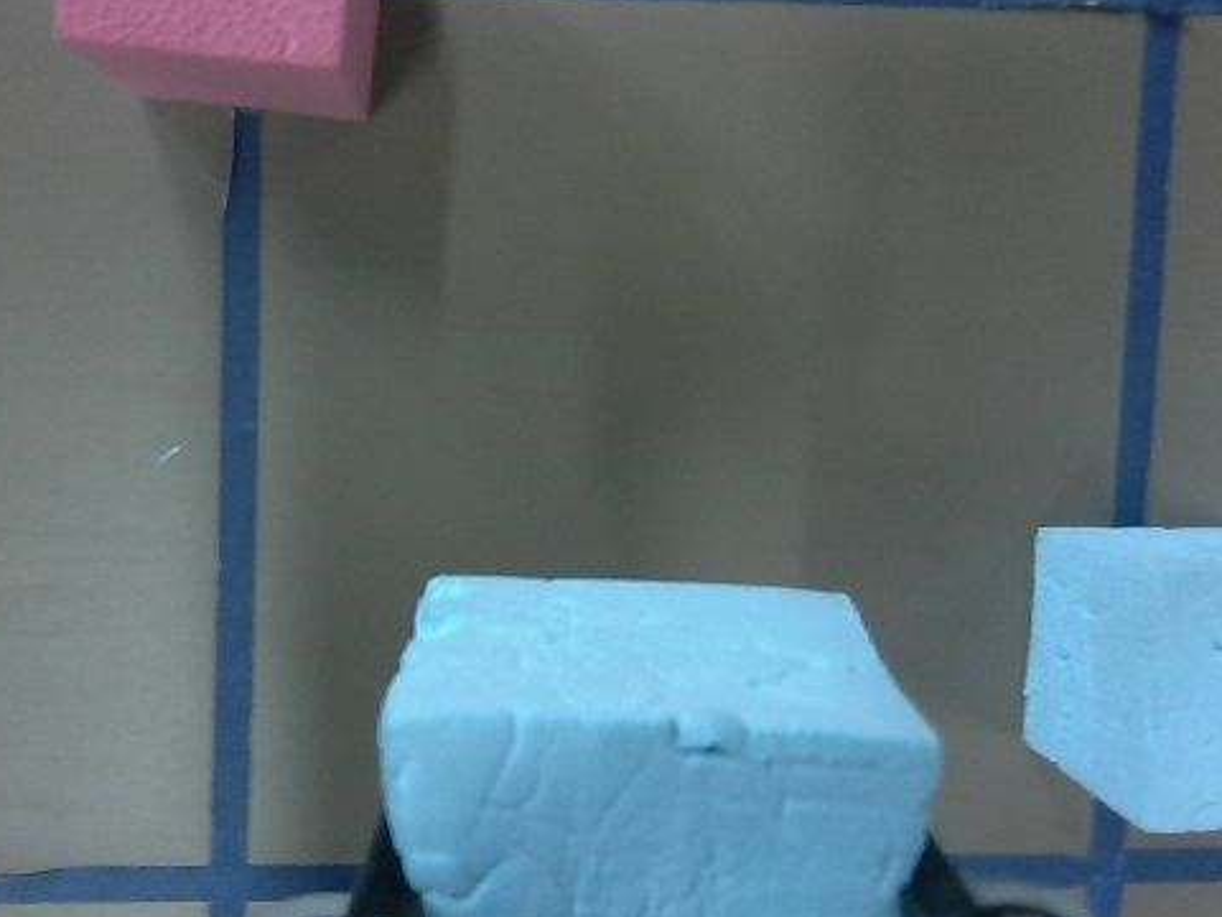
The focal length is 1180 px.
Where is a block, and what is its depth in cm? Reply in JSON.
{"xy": [658, 790], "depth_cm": 12.2}
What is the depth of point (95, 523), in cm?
30.7
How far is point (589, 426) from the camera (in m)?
0.313
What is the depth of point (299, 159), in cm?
30.5
